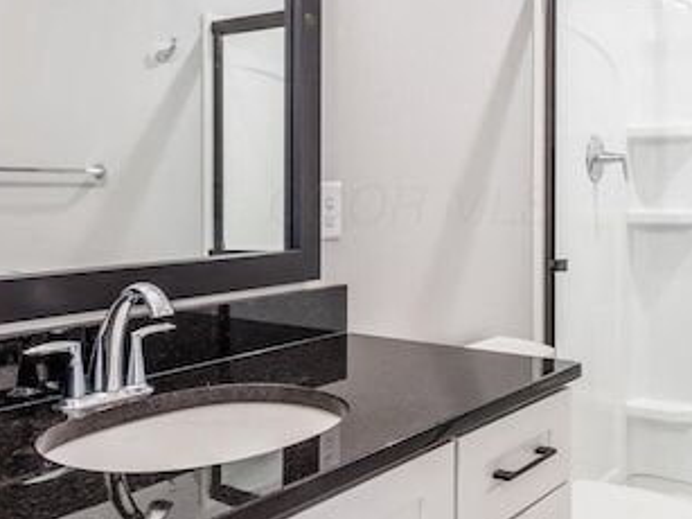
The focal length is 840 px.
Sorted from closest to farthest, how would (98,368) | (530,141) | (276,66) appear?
(98,368) < (276,66) < (530,141)

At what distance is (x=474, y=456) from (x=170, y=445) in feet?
1.36

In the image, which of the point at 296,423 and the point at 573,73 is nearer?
the point at 296,423

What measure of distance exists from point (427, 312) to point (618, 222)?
875mm

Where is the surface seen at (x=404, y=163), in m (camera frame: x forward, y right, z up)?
(1.93, 0.14, 0.22)

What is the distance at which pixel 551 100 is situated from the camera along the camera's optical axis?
2472 mm

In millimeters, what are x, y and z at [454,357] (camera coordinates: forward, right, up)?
(1457, 188, -168)

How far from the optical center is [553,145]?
2.49 metres

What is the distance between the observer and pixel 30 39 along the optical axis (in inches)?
48.4

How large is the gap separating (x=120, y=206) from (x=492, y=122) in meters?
1.23

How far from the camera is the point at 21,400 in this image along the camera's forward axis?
1194mm

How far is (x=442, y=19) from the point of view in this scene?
2048 millimetres

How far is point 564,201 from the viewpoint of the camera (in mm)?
2514

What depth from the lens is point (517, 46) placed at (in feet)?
7.82

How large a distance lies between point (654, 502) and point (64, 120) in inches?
59.1

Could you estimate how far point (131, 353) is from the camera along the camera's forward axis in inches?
49.1

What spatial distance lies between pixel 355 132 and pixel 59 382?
0.83m

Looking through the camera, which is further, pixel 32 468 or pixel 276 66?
pixel 276 66

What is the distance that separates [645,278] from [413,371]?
4.77 feet

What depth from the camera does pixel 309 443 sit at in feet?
3.28

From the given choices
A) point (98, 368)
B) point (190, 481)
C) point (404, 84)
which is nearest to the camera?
point (190, 481)

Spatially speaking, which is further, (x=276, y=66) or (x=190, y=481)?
(x=276, y=66)

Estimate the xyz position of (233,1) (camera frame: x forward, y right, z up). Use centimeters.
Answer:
(152, -20, 47)
